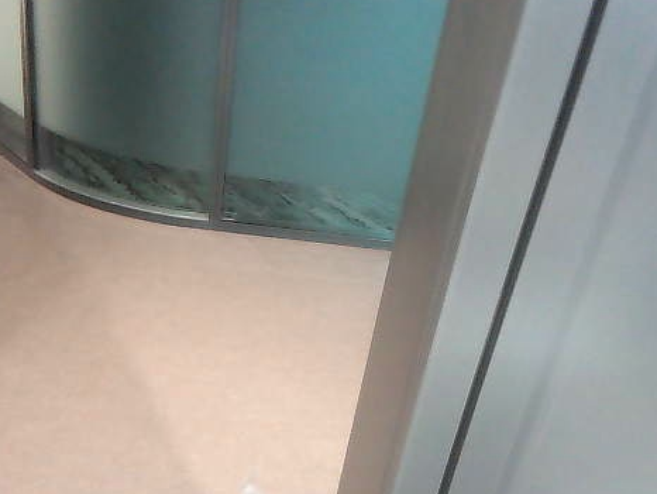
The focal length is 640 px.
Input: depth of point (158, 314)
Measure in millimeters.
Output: about 2035 mm
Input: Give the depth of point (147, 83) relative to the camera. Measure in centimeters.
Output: about 251.5 cm
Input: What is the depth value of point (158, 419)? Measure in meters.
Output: about 1.602 m
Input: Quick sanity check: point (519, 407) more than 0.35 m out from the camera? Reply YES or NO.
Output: NO
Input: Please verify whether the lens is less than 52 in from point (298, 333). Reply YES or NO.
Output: NO
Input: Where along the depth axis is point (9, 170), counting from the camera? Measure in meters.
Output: about 2.868 m
